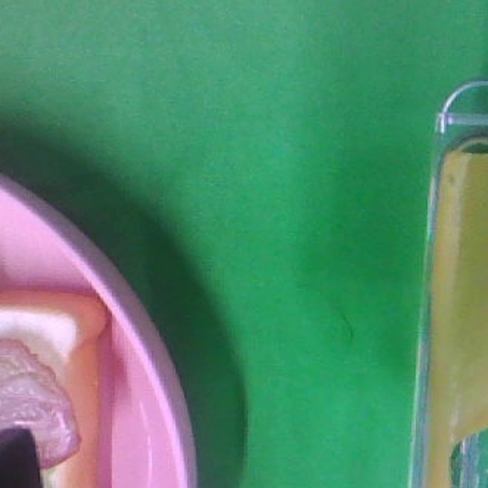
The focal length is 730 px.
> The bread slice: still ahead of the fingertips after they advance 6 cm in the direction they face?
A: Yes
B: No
A: Yes
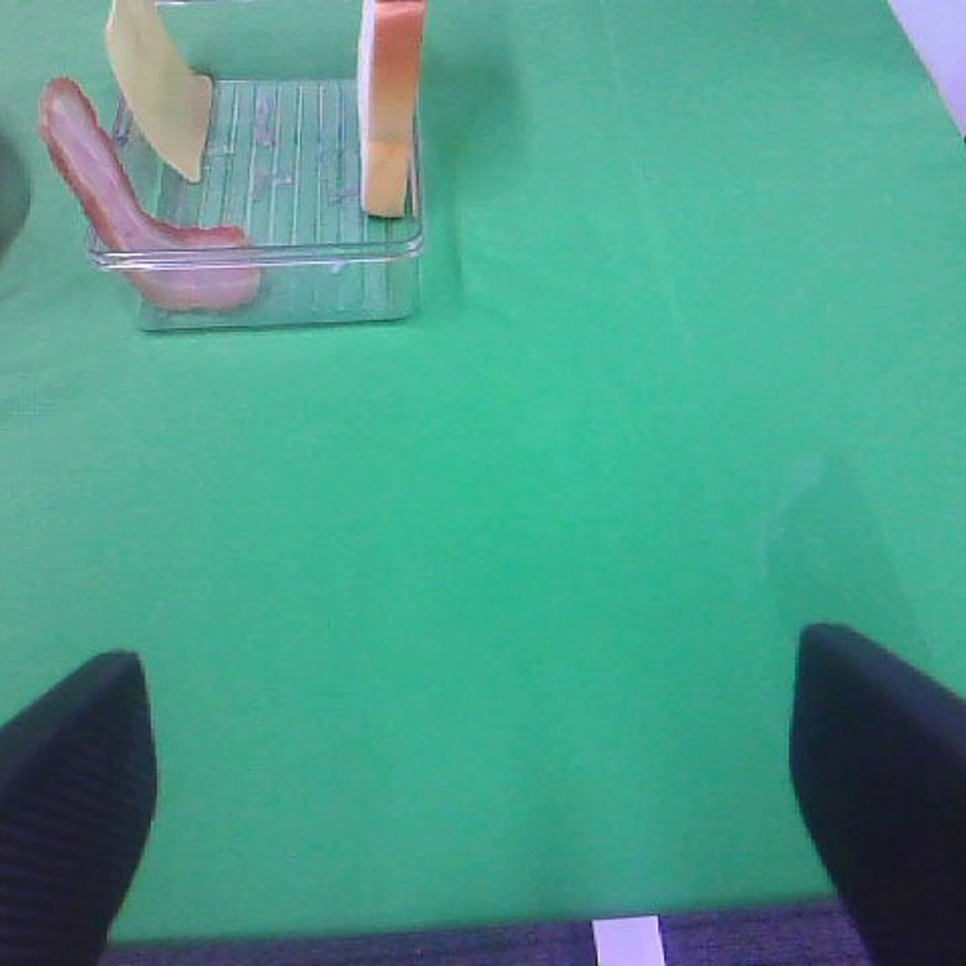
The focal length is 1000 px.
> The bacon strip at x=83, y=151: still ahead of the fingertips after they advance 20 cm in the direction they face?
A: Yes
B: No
A: Yes
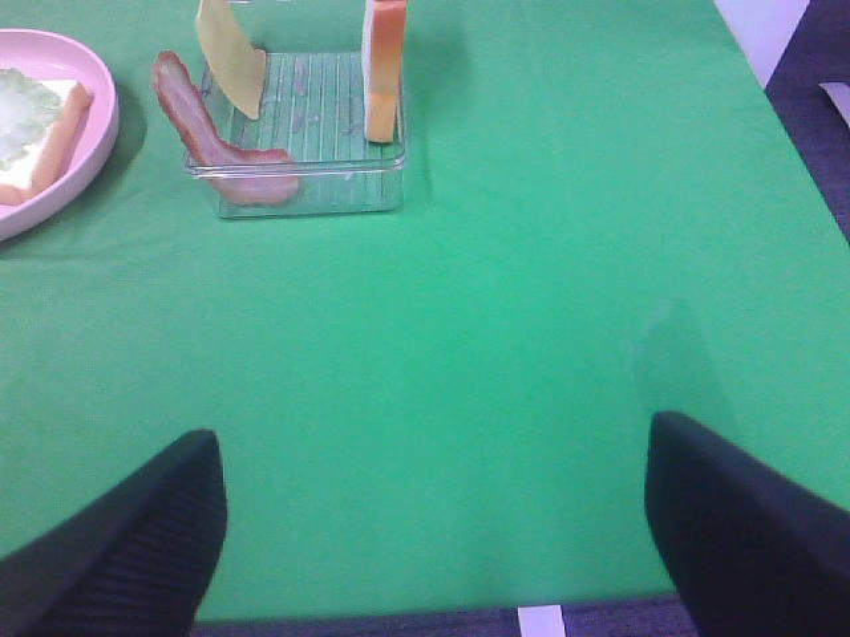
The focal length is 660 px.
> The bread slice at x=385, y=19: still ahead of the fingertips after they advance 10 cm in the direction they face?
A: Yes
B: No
A: Yes
